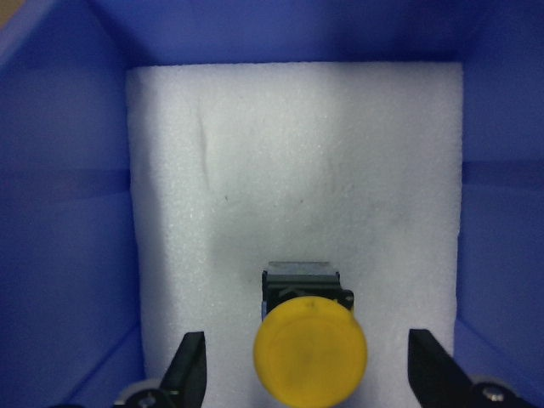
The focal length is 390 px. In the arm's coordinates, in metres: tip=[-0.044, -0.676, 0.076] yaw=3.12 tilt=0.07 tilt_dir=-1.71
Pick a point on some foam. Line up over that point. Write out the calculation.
Foam: pixel (265, 161)
Spot straight below the gripper: (304, 346)
Offset right in the image ~ -0.016 m
Offset up in the image ~ 0.079 m
Image right, in the arm's axes = (cos(yaw), sin(yaw)) = (cos(3.12), sin(3.12)) = (-1.000, 0.022)
Image up, in the arm's axes = (-sin(yaw), cos(yaw)) = (-0.022, -1.000)
Move = offset right * image right + offset up * image up = -0.016 * (-1.000, 0.022) + 0.079 * (-0.022, -1.000) = (0.014, -0.079) m
New position = tip + move = (-0.044, -0.676) + (0.014, -0.079) = (-0.030, -0.755) m
Length of the move = sqrt(0.014**2 + (-0.079)**2) = 0.080 m
Lined up already (within 0.02 m)? 0.080 >= 0.02, so no
